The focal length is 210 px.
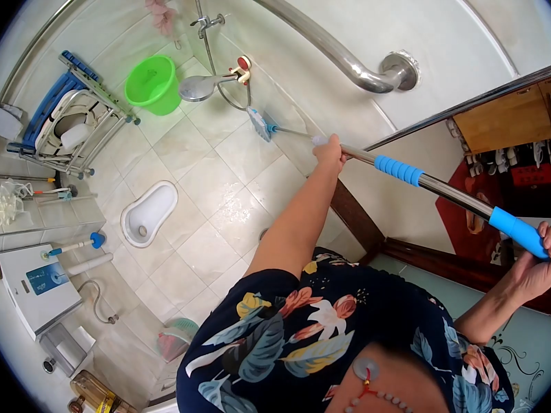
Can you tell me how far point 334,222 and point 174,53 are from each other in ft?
5.363

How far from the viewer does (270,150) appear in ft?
4.111

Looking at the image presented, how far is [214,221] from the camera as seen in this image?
4.173ft

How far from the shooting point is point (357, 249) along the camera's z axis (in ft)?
4.220

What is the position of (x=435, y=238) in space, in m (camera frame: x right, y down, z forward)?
(1.355, 0.290, 1.418)

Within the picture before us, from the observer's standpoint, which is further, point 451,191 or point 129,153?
point 129,153

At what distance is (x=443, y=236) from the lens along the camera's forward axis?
1443 mm

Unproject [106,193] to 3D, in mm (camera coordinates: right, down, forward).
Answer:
(-1218, -77, 1164)

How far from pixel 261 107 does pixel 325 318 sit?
43.61 inches

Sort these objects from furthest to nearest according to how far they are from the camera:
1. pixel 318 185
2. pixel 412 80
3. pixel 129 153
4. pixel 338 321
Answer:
1. pixel 129 153
2. pixel 318 185
3. pixel 412 80
4. pixel 338 321

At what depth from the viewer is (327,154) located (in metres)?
0.471

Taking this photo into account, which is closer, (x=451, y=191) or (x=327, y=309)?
(x=327, y=309)

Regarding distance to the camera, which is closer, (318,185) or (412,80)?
(412,80)

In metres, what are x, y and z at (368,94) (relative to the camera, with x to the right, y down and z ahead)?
(0.194, -0.233, 0.371)

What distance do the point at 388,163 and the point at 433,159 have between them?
204.9 cm

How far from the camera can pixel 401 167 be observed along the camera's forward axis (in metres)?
0.337

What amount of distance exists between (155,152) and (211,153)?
15.78 inches

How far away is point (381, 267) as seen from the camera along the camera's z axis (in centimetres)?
117.4

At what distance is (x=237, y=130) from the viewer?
49.32 inches

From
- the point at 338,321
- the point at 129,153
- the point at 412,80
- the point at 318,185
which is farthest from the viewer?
the point at 129,153

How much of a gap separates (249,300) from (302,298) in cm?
4.9

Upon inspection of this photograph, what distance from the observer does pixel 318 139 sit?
23.61 inches

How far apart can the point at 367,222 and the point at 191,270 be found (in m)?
1.180
